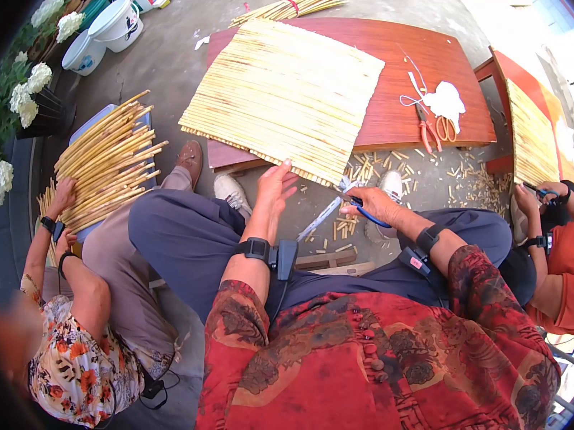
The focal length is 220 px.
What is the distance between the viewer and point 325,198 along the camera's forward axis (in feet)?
2.282

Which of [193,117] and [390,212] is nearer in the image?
[390,212]

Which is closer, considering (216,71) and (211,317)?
(211,317)

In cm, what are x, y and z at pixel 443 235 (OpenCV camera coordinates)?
(27.3, 3.6, 31.5)

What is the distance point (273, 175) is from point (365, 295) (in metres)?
0.278

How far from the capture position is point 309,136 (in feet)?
1.492

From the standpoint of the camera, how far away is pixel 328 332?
0.707 ft

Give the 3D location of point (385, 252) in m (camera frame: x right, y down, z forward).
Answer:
(0.331, 0.127, 0.683)

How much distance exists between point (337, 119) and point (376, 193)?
18.8 centimetres

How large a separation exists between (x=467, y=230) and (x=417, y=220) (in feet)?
0.370

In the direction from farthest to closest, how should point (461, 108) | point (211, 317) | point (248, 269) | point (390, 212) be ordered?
point (461, 108) → point (390, 212) → point (248, 269) → point (211, 317)

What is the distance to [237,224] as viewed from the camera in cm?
50.1

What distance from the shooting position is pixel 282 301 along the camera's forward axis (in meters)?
0.346

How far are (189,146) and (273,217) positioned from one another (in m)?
0.476

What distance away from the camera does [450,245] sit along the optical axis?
11.74 inches

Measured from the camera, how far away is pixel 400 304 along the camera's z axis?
0.844 ft

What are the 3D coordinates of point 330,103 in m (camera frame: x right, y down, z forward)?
(0.097, -0.257, 0.454)

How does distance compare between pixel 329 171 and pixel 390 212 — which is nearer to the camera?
pixel 390 212

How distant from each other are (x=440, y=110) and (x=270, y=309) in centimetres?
66.4

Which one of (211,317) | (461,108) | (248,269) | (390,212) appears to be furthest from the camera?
(461,108)

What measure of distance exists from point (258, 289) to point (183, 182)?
1.469 feet

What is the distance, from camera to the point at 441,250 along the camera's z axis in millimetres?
308

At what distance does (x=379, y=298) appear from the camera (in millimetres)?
276
